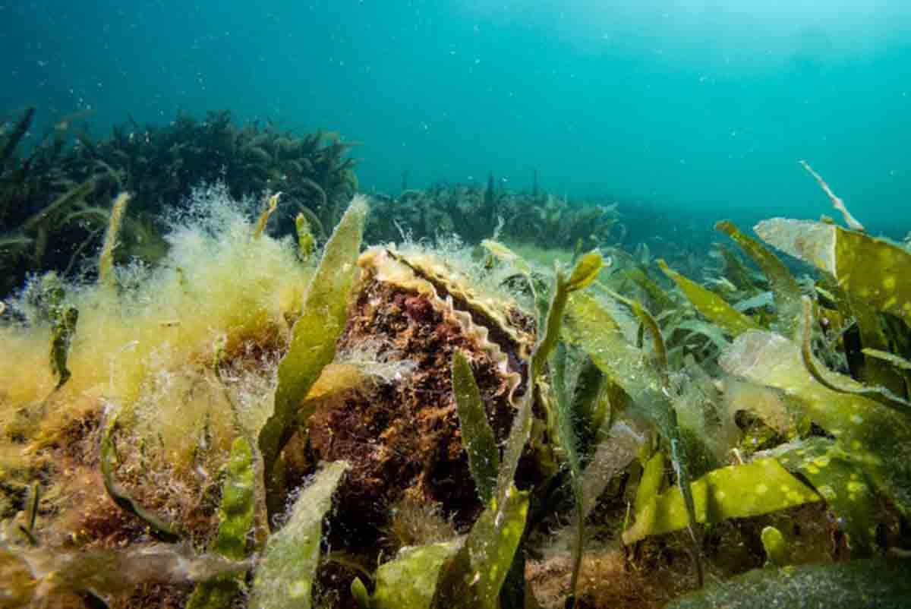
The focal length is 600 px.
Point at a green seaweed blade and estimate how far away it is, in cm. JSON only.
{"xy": [313, 337], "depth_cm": 23.8}
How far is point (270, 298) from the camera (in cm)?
29.7
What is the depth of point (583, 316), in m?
0.254
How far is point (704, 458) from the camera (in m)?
0.242
